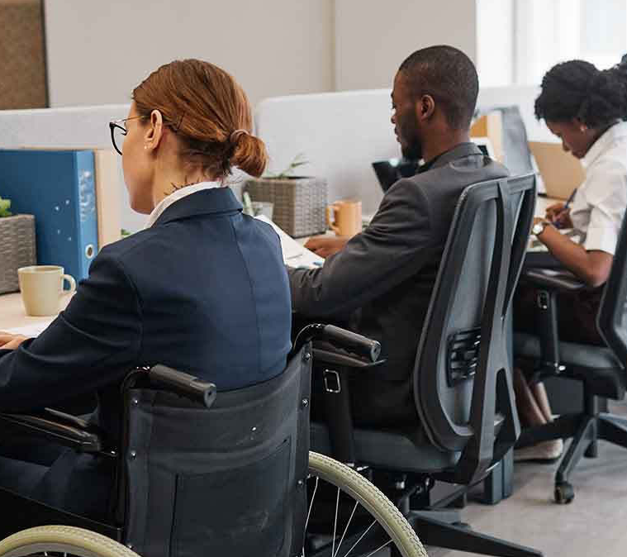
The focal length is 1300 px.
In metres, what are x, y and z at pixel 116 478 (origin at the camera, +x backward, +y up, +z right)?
(-1.69, -0.26, -0.26)

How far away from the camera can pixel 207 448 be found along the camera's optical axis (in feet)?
5.62

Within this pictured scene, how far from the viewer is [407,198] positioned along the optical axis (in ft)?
8.09

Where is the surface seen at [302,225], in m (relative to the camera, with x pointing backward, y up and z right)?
(-3.59, 0.15, -0.03)

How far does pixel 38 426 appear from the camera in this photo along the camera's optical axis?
1773 millimetres

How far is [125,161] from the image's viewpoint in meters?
1.89

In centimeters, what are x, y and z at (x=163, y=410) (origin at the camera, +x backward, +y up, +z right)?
(-167, -17, -19)

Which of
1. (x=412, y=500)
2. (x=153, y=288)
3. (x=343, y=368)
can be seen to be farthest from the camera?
(x=412, y=500)

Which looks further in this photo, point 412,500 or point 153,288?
point 412,500

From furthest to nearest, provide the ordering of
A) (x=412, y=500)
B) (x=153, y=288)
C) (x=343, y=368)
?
(x=412, y=500) → (x=343, y=368) → (x=153, y=288)

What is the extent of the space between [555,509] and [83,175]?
150cm

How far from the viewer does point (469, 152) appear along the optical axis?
261cm

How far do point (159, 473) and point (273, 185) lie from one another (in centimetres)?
195

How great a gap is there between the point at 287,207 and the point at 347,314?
1049 mm

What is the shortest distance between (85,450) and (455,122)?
121 cm

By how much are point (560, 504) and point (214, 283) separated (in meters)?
1.95

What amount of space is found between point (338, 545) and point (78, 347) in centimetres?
109

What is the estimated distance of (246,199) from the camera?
350cm

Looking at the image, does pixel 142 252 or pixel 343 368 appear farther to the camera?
pixel 343 368

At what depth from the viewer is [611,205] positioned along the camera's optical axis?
10.7ft

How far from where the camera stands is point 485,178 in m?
2.52

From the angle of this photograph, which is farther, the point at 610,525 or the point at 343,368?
the point at 610,525

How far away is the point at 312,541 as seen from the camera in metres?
2.99
